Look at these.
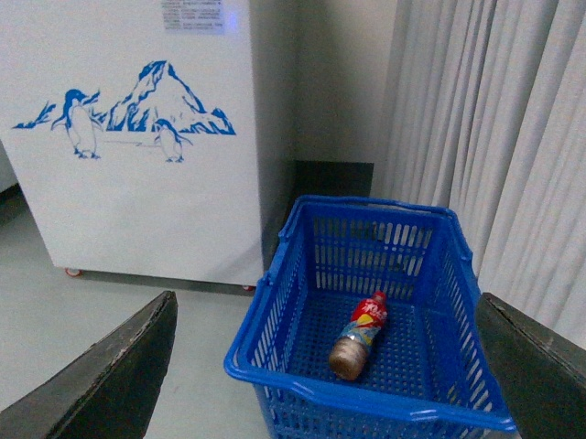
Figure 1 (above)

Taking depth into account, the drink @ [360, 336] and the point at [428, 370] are 136 mm apart.
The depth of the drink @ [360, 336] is 663 mm.
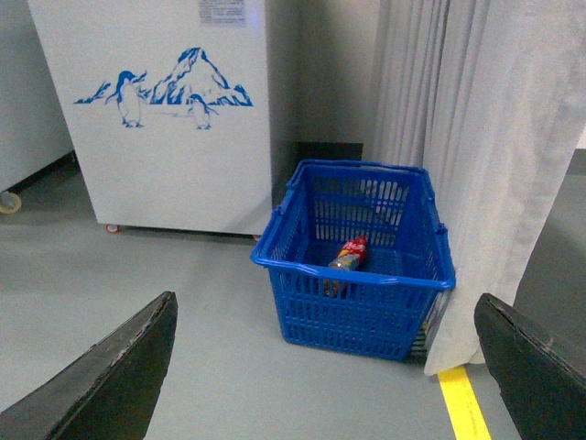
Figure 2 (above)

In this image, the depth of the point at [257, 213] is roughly 949 mm.
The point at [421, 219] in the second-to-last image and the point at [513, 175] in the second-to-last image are 202 mm apart.
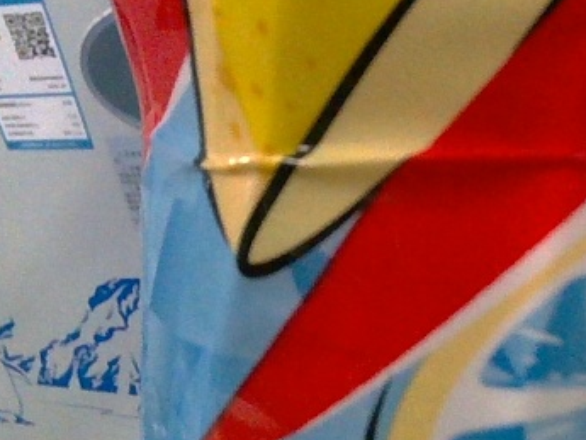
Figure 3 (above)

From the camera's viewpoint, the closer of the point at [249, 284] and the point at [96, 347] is the point at [249, 284].
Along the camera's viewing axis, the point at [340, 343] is 60 mm out.
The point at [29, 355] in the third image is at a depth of 591 mm.
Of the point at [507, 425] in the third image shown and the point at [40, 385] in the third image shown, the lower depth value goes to the point at [507, 425] in the third image shown.
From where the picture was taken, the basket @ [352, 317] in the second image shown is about 666 mm away.
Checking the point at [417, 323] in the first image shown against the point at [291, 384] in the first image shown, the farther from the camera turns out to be the point at [417, 323] in the first image shown.
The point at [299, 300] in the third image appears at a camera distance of 61 mm.
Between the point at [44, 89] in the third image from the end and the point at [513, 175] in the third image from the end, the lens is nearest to the point at [513, 175] in the third image from the end.
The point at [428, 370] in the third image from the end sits 652 mm from the camera.
